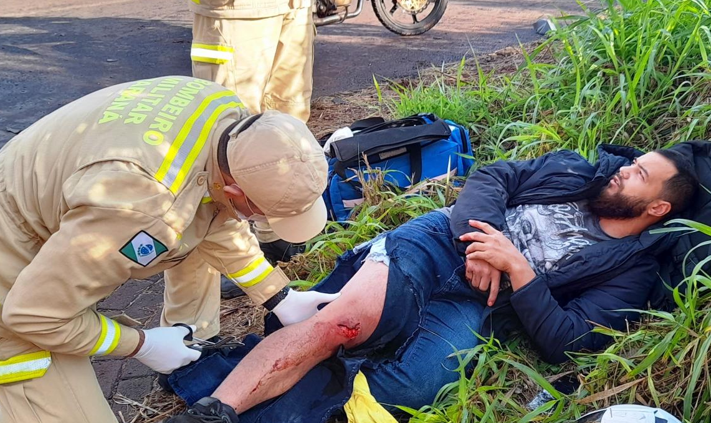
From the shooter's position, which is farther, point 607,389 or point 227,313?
point 227,313

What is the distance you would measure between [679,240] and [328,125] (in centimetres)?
245

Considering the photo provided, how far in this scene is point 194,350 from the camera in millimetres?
2407

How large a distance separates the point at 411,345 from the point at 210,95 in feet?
3.57

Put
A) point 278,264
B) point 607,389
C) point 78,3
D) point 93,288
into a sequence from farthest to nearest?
point 78,3, point 278,264, point 607,389, point 93,288

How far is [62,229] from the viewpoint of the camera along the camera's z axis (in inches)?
71.7

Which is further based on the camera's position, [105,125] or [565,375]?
[565,375]

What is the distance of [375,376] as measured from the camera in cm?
246

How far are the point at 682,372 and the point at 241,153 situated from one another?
4.69 feet

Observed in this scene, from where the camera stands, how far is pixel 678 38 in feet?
11.9

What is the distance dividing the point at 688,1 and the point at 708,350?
225 centimetres

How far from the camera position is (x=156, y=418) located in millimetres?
2552

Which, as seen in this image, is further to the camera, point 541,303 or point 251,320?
point 251,320

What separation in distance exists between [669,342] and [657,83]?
1745mm

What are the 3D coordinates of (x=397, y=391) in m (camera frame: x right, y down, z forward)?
(0.14, 0.59, 2.43)

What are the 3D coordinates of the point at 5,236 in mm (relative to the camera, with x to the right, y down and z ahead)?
(-959, 69, 2009)

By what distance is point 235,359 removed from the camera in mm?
2625

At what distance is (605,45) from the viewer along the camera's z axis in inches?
149

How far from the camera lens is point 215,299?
111 inches

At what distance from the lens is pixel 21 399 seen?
208cm

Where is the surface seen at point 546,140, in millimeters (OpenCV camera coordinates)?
(909, -337, 3551)

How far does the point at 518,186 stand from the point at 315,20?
3.24m

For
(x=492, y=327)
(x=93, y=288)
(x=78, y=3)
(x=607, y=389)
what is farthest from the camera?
(x=78, y=3)
